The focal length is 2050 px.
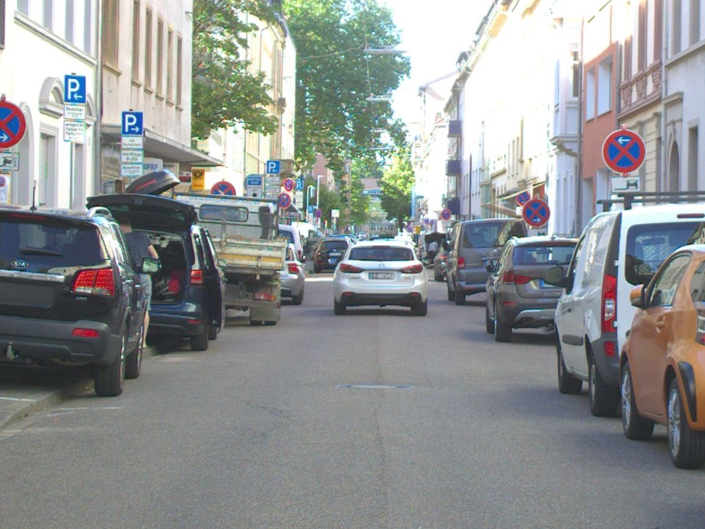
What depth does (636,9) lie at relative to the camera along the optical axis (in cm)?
4967

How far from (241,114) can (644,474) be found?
64.6 metres

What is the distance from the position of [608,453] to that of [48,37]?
23360 mm

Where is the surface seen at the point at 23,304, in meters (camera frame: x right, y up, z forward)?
(-2.90, -0.35, 18.23)

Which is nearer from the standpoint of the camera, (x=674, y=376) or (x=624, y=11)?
(x=674, y=376)

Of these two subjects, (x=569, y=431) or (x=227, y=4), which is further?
(x=227, y=4)

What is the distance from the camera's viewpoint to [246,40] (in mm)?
74630

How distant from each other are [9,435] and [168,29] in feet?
129

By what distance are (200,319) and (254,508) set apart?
1537 cm

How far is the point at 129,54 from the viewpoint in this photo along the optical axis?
4678cm

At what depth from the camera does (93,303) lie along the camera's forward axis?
18.4m

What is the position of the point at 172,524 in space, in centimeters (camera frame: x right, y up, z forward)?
(-93, -134, 1067)

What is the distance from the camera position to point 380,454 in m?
13.9

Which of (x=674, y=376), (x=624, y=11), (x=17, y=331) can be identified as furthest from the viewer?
(x=624, y=11)

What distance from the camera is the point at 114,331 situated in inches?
721

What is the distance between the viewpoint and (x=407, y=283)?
127 feet

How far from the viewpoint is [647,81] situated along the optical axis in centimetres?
4718

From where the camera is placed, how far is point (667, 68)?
1731 inches

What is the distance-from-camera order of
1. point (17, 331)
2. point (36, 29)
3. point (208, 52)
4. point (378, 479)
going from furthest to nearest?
point (208, 52), point (36, 29), point (17, 331), point (378, 479)

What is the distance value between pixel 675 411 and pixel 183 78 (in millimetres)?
44299

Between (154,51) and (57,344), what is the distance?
3397 centimetres

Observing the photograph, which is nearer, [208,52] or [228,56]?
[208,52]

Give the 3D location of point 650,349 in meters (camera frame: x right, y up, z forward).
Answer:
(2.19, -0.62, 15.02)
